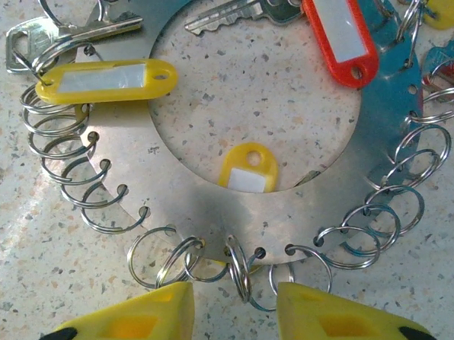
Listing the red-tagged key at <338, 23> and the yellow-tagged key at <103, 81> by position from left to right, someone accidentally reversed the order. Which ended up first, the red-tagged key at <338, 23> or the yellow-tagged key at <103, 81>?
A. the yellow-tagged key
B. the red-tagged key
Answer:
B
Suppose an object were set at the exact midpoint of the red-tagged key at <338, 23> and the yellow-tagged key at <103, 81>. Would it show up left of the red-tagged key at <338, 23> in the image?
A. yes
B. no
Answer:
A
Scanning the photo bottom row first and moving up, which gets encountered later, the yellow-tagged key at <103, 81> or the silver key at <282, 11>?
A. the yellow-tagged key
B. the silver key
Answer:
B
